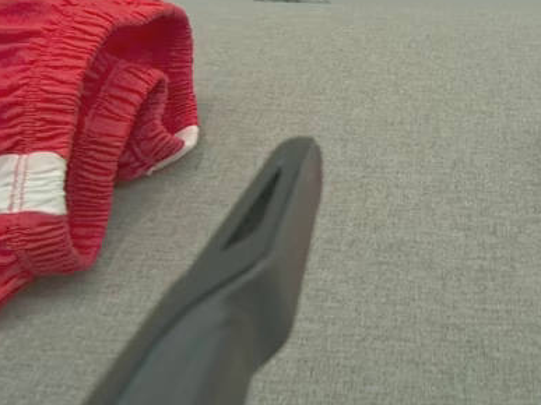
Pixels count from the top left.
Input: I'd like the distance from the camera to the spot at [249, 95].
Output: about 387 millimeters
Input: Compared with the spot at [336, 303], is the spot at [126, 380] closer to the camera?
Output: yes
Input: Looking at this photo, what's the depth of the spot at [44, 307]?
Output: about 286 millimeters
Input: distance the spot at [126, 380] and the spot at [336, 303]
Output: about 198 millimeters
